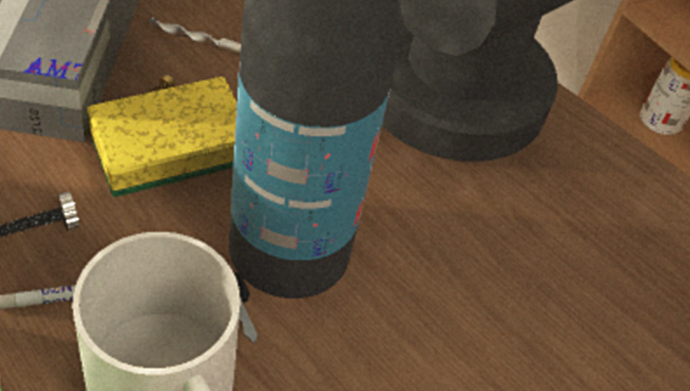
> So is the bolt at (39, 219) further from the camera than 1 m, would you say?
No.
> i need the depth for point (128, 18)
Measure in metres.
~0.675 m.
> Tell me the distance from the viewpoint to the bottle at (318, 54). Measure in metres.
~0.403 m.
